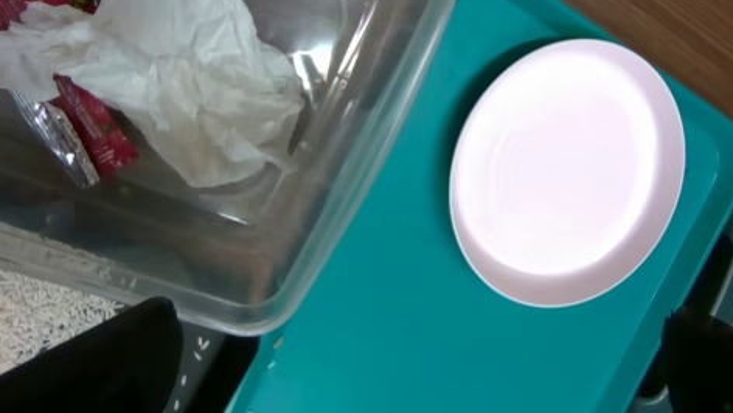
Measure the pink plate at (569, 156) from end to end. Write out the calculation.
True size: about 18.5 cm
Edge pixels: (505, 296), (628, 50)
Size in pixels = sqrt((628 - 505)^2 + (296 - 50)^2) = 275 px
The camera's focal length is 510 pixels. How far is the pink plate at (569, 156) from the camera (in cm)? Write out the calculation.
Distance = focal length * true size / size in pixels = 510 * 18.5 / 275 = 34.3 cm
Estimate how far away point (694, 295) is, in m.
0.409
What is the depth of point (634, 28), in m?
0.365
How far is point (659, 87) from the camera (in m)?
0.350
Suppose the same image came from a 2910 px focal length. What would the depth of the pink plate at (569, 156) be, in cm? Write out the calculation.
Distance = focal length * true size / size in pixels = 2910 * 18.5 / 275 = 195.8 cm
